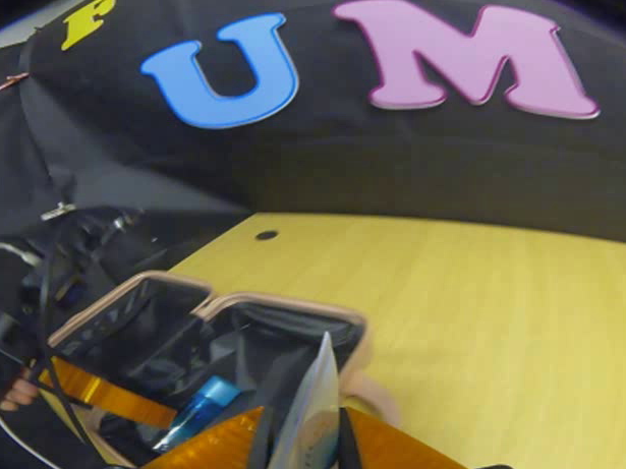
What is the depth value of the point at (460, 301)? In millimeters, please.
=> That's 396mm.
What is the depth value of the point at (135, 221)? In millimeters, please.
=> That's 676mm.
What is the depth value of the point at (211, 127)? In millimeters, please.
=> That's 609mm.
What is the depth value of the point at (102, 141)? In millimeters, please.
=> That's 541mm.
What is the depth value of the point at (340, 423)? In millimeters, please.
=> That's 110mm.
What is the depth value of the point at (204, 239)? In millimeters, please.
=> That's 788mm.
